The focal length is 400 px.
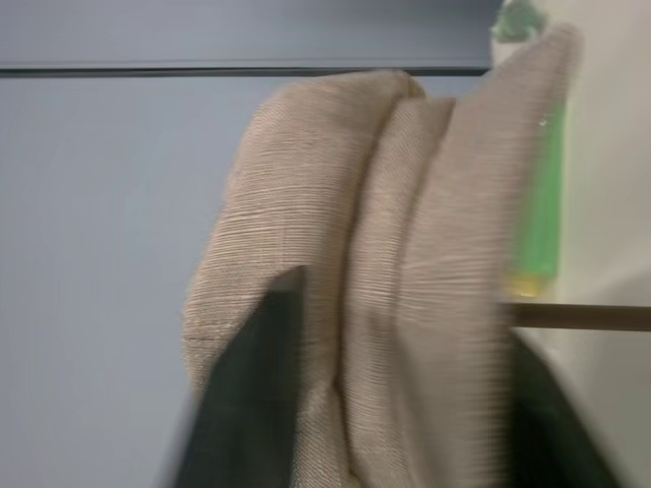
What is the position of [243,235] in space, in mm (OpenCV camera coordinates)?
(-25, -3, 123)

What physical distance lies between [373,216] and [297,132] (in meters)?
0.040

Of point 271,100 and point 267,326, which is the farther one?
point 271,100

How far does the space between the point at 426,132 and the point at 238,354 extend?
0.101 meters

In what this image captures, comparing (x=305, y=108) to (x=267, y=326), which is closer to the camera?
(x=267, y=326)

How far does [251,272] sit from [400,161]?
0.196 feet

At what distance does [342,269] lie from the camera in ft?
0.407

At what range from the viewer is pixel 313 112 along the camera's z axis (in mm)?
143

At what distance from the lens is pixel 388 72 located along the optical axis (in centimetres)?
16.9

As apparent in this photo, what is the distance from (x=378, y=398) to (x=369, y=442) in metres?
0.014

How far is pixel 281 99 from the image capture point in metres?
0.153

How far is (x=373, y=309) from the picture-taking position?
0.112m

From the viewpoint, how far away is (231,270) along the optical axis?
120 mm

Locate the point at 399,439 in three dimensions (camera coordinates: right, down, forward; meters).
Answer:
(0.019, 0.051, 0.105)

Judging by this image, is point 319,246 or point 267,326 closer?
point 267,326

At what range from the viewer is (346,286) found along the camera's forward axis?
0.122 meters

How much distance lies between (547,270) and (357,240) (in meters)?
0.404

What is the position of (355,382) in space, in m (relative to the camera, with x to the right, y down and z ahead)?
(0.008, 0.039, 0.114)

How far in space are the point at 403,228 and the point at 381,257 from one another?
0.42 inches

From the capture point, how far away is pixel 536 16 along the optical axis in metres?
0.522

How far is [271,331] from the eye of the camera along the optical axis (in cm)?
7.9

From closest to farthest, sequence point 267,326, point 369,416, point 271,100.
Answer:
point 267,326, point 369,416, point 271,100

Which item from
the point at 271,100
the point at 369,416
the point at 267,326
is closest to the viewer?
the point at 267,326
